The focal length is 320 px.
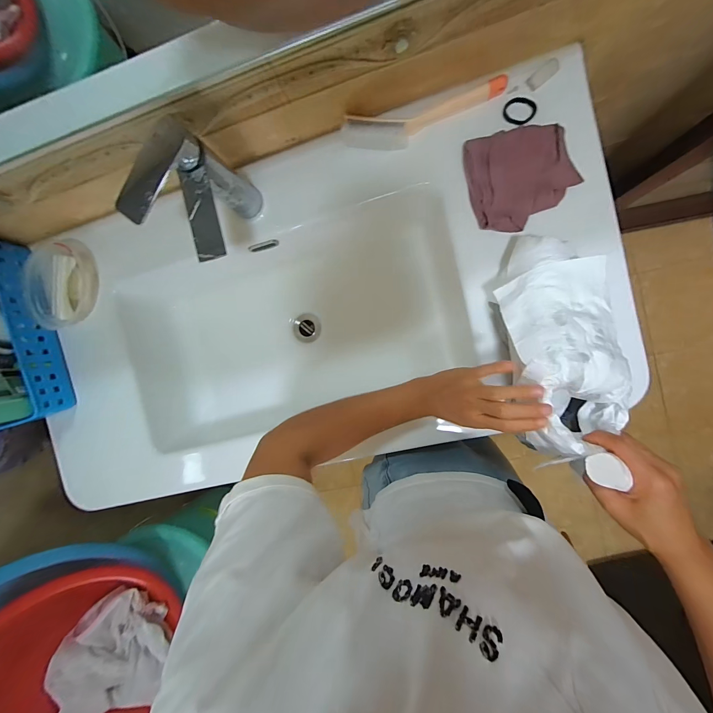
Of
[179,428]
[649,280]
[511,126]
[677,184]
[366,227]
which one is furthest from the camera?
[649,280]

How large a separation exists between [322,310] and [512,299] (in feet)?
1.253

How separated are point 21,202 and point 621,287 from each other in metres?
0.837

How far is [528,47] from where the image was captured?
1.412 ft

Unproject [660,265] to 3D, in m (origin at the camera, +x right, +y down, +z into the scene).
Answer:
(1.084, -0.326, 1.134)

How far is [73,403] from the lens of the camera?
57.4 centimetres

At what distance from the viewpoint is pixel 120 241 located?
0.558m

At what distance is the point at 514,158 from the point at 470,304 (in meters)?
0.201

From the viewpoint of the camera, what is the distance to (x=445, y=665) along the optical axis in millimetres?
186

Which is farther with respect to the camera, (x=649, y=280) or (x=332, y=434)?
(x=649, y=280)

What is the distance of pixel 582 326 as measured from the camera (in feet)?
1.129

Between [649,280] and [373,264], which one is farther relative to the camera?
[649,280]

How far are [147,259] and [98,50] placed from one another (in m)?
0.556

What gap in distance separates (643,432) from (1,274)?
5.877ft

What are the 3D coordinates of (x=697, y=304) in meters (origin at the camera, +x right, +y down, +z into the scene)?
(1.217, -0.186, 1.136)

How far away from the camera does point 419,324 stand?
2.021ft

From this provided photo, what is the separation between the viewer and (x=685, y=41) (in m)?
0.503

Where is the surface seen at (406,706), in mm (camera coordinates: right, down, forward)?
(26, 184, 167)

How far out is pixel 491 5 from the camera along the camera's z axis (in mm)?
345

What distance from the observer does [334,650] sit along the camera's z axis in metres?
0.186

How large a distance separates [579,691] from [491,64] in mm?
668

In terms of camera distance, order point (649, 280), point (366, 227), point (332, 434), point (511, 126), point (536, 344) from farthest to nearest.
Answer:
point (649, 280), point (366, 227), point (511, 126), point (332, 434), point (536, 344)

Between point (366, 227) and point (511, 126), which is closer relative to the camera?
point (511, 126)
